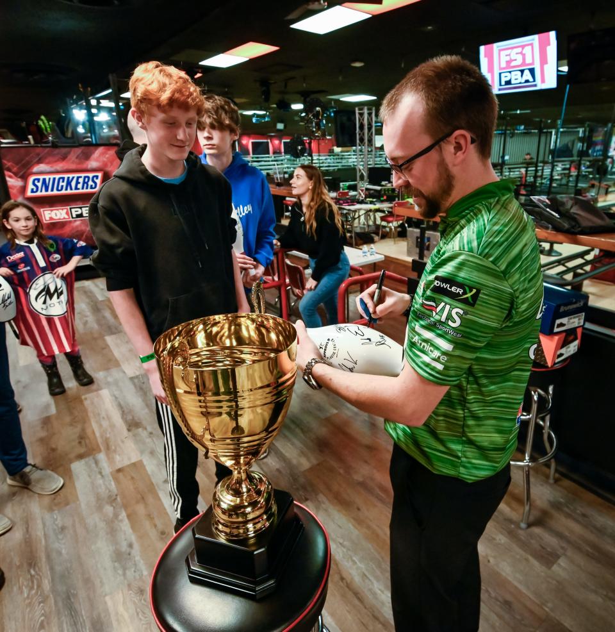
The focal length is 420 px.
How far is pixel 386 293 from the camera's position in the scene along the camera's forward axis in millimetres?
1343

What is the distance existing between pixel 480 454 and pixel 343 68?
31.4 ft

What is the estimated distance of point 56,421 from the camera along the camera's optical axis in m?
2.88

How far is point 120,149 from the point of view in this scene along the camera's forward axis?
2.07 metres

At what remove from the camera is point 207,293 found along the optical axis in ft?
4.35

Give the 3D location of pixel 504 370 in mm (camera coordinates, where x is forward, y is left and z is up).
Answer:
(837, -395, -109)

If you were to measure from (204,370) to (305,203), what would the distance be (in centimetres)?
280

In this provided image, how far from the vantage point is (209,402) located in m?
0.60

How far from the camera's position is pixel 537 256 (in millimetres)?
797

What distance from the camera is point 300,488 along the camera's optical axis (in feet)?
7.13

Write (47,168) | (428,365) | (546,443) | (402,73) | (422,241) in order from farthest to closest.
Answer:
(402,73)
(47,168)
(422,241)
(546,443)
(428,365)

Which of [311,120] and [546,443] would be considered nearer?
[546,443]

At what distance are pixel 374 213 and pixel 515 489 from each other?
7.46 metres

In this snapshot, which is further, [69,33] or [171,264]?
[69,33]

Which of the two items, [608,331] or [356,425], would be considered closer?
[608,331]

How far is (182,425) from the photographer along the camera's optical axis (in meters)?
0.69

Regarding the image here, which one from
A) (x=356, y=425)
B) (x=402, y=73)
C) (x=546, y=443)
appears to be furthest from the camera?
(x=402, y=73)

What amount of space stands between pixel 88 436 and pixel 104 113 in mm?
16418

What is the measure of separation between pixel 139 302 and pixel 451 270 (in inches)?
38.4

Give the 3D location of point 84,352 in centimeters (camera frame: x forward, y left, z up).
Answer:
(395, 211, -34)

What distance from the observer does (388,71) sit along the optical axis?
368 inches

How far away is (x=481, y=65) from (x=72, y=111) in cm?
991

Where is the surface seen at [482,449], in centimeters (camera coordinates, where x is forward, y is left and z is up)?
(91, -38, -29)
